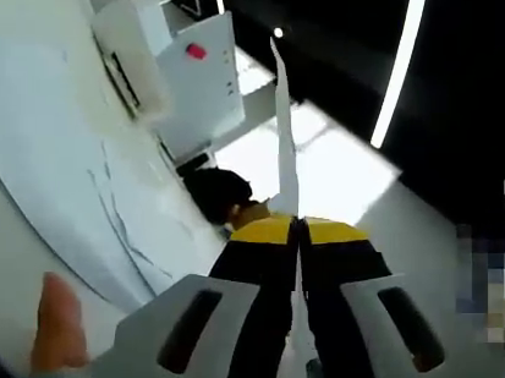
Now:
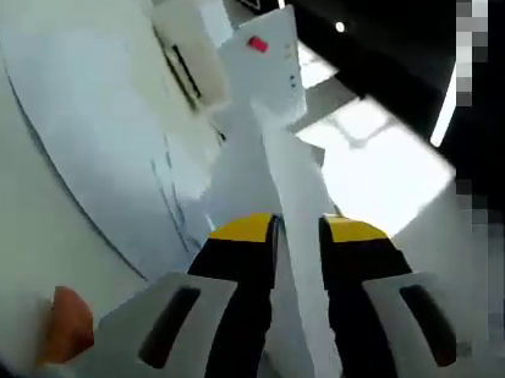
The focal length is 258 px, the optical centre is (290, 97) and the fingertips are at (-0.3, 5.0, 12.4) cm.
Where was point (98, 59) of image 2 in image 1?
[39, 67]
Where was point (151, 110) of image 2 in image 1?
[89, 120]
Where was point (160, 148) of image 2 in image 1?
[99, 159]
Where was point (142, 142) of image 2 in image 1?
[82, 154]
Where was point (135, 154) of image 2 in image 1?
[75, 166]
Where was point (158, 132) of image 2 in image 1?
[96, 143]
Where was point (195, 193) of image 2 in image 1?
[135, 204]
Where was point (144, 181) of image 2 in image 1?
[84, 191]
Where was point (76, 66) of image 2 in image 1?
[19, 74]
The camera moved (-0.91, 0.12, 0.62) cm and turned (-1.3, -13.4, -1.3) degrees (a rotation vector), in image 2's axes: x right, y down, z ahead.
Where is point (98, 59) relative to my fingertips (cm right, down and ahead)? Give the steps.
Match in image 1: (39, 67)
Lens distortion: too large to triangulate
Depth ≈ 17.9 cm
Right of the camera ≈ -17.0 cm
Down from the camera ≈ -3.4 cm
Offset = (right, down, depth) - fingertips = (-17.0, -3.4, 17.9) - (-0.3, 5.0, 12.4) = (-16.7, -8.4, 5.5) cm
If I closed now, would that point be between the fingertips? no
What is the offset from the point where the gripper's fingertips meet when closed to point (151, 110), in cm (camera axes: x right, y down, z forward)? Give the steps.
Match in image 1: (89, 120)
Lens distortion: too large to triangulate
Depth ≈ 29.3 cm
Right of the camera ≈ -17.8 cm
Down from the camera ≈ 1.7 cm
Offset = (right, down, depth) - fingertips = (-17.8, 1.7, 29.3) - (-0.3, 5.0, 12.4) = (-17.5, -3.3, 16.9) cm
If I closed now, would that point be between the fingertips? no
